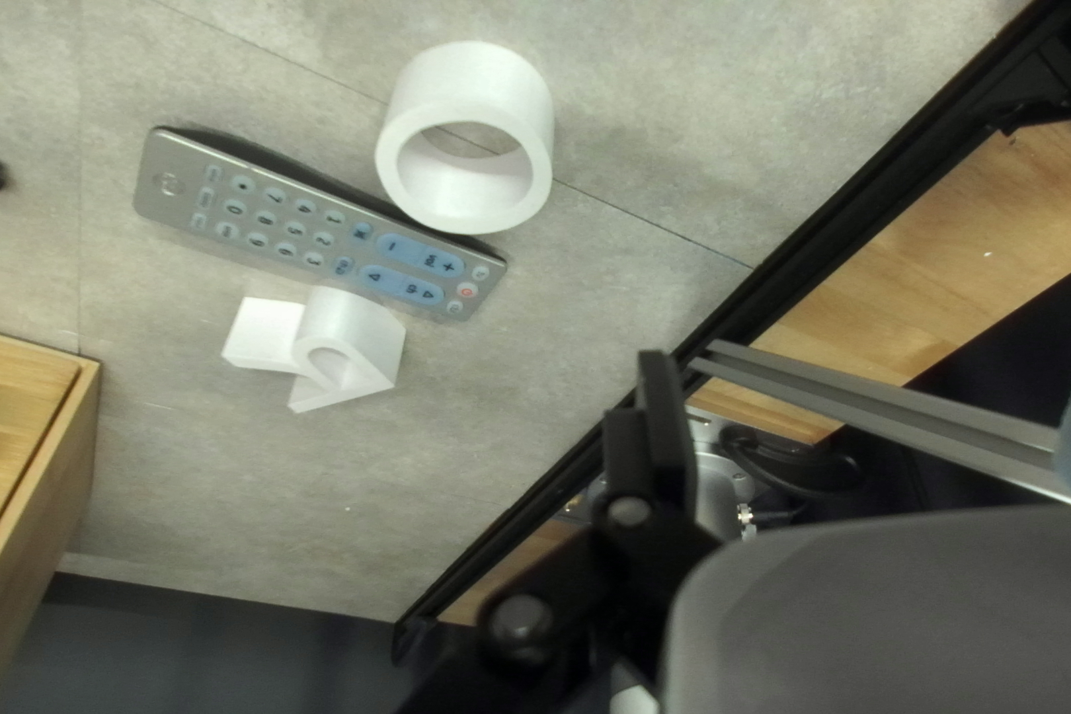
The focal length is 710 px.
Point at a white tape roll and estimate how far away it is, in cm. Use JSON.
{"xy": [465, 82], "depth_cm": 25.3}
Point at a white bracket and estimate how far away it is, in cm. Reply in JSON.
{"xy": [328, 338], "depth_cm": 34.5}
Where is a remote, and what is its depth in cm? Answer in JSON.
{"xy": [223, 189], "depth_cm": 28.9}
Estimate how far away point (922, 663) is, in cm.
7.0
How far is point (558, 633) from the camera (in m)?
0.097
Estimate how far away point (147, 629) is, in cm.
77.0
